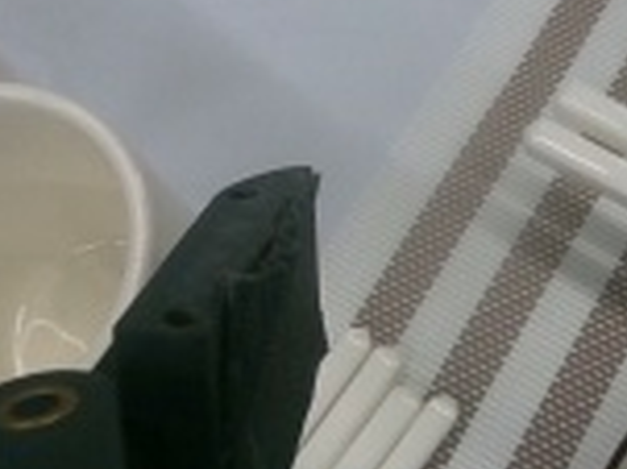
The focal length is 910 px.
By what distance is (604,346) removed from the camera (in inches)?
7.63

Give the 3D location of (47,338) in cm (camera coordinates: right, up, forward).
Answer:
(-5.9, -2.3, 22.0)

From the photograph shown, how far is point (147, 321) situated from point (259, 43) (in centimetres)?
17.0

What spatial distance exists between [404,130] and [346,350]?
0.183ft

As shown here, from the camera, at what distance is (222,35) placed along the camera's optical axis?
0.237 metres

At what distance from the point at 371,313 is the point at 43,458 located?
145 mm

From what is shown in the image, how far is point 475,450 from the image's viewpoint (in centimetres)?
19.3

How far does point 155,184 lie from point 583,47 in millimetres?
114

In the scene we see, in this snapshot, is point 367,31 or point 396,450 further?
point 367,31

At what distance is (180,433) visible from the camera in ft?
0.242

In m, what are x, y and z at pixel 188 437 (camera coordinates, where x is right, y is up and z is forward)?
(-0.009, -0.016, 0.074)

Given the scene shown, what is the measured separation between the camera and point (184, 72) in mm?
236

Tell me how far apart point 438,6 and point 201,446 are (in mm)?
176

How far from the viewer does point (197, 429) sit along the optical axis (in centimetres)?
7.3

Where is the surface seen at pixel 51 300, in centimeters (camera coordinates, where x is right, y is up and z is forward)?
(-5.8, -1.5, 22.2)

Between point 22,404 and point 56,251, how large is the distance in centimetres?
15.2

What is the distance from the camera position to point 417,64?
0.735 feet

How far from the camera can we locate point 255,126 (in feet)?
0.746

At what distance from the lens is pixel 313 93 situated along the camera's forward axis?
227 mm
